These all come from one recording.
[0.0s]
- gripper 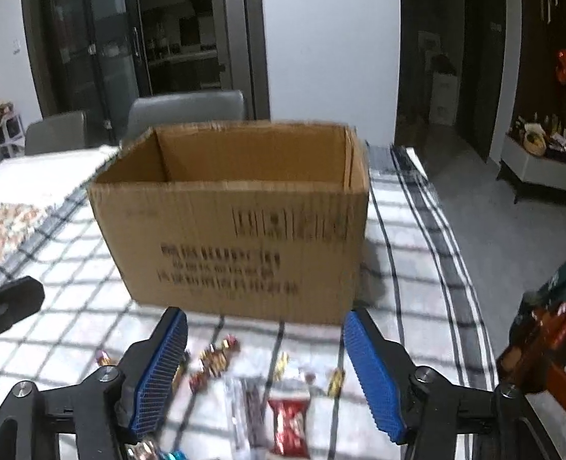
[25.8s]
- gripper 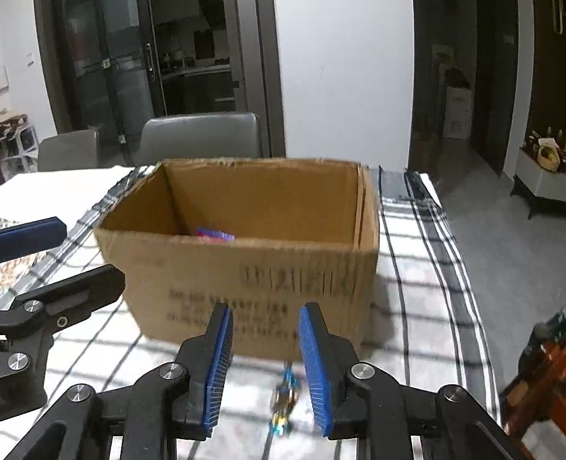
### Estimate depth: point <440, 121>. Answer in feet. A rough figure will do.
10 feet

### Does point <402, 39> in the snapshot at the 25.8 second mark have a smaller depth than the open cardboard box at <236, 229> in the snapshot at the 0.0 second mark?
no

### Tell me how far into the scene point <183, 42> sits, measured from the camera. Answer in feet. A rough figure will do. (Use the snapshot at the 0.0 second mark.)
10 feet

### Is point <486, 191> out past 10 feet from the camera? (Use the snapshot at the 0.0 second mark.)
no

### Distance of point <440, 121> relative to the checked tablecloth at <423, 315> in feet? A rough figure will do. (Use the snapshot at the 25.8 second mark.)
11 feet

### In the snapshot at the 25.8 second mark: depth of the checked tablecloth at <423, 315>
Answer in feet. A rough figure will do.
1 foot

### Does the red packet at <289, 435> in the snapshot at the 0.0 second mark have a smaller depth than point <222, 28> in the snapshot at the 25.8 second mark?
yes

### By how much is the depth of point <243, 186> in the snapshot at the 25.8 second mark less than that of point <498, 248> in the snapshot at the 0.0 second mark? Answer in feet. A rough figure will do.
4 feet

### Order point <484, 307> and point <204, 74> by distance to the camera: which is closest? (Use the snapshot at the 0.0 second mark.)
point <484, 307>

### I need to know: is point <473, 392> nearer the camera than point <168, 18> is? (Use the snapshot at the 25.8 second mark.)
yes

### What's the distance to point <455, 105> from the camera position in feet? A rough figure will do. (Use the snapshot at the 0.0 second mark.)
9 feet

